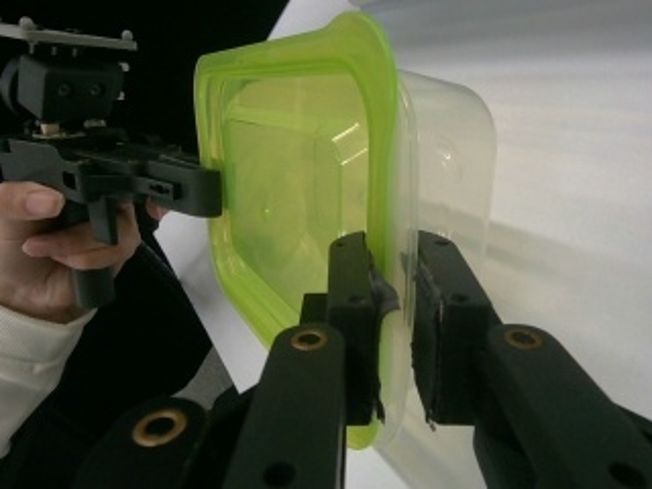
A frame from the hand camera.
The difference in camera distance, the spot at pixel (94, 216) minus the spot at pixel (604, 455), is 0.195 m.
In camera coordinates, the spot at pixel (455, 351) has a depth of 0.073 m.
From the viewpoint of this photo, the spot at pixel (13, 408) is 0.334 m away.
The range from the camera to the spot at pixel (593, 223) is 0.151 m.
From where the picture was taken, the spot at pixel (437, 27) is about 0.270 m away.
